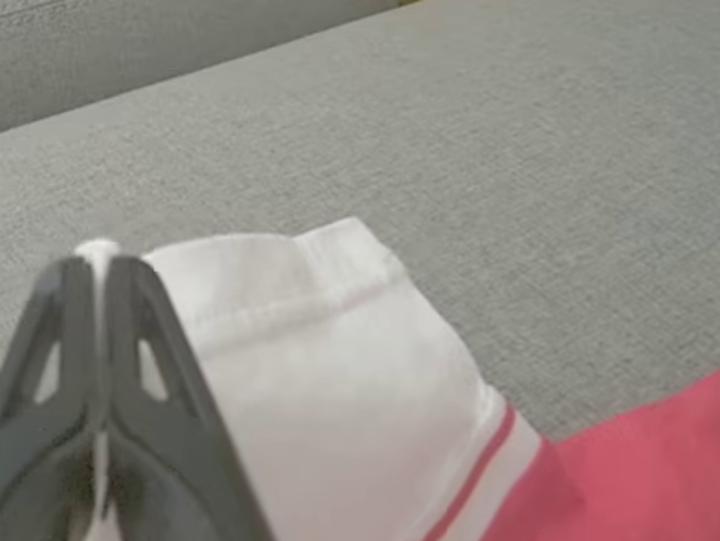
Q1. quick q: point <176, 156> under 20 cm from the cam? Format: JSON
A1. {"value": false}

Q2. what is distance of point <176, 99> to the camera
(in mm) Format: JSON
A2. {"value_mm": 355}

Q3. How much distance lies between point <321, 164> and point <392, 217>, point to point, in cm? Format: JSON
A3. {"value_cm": 3.5}

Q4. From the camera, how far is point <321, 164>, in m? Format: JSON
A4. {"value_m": 0.320}

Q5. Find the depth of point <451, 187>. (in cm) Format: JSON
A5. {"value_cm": 31.8}

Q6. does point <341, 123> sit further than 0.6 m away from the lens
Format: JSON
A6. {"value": false}

